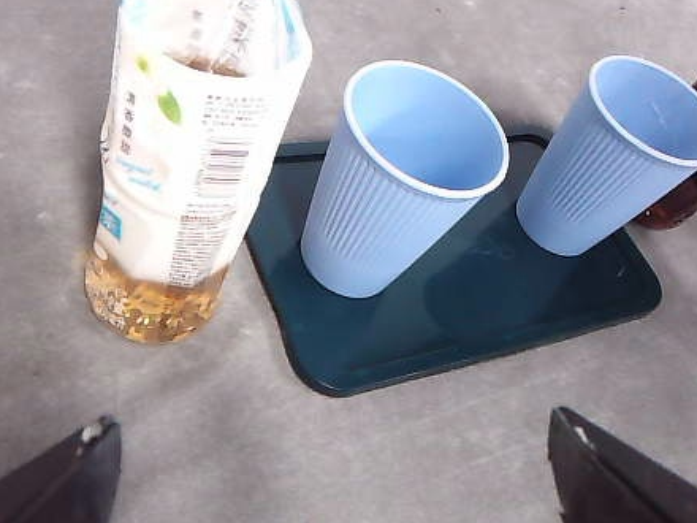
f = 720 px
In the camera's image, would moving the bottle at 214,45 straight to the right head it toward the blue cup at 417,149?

Yes.

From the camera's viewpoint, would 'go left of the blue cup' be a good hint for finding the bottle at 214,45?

Yes.

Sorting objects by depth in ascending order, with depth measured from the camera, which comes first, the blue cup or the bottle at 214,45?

The bottle.

